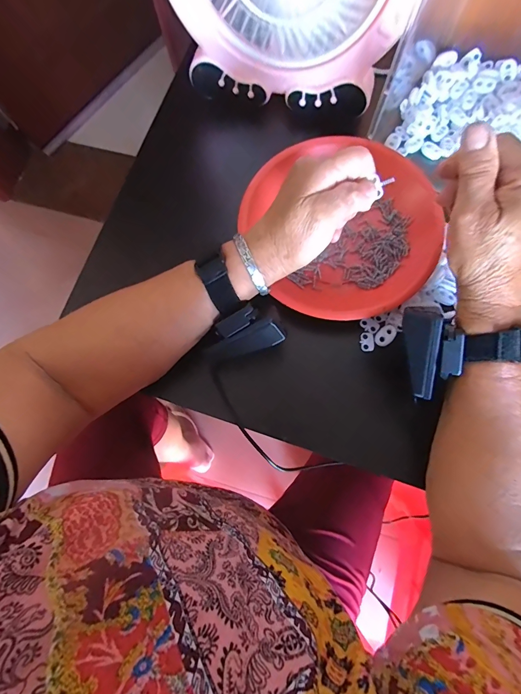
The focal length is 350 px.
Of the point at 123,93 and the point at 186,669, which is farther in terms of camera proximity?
the point at 123,93

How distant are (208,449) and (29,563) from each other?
34.13 inches

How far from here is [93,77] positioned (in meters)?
1.42

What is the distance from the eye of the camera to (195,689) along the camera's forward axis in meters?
0.17

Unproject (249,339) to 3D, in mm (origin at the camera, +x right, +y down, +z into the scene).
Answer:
(-9, -6, 303)

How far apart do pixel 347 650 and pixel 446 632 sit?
6.7cm

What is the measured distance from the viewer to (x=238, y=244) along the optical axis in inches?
11.17

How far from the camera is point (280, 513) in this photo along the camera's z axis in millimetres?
557

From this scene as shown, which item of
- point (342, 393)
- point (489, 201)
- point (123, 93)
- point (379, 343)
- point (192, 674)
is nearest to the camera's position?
point (192, 674)

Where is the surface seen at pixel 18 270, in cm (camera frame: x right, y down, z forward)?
(-94.4, -29.9, 138.3)

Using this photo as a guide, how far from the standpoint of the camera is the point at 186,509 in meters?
0.29

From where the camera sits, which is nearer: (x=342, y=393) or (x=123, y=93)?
(x=342, y=393)

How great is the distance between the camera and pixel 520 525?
24.0 cm

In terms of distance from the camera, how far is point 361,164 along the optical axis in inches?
10.45

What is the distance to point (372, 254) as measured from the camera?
1.191 feet

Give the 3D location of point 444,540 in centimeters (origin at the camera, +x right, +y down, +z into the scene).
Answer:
(14.4, 15.1, 27.6)

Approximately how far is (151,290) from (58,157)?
1.49 metres

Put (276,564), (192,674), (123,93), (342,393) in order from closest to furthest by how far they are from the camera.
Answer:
(192,674) < (276,564) < (342,393) < (123,93)

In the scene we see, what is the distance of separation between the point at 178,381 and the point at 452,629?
0.28 m

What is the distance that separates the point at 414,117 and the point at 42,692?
52.9cm

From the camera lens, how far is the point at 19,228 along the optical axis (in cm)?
133.7

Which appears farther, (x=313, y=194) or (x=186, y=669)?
(x=313, y=194)

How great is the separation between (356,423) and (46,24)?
1.65m
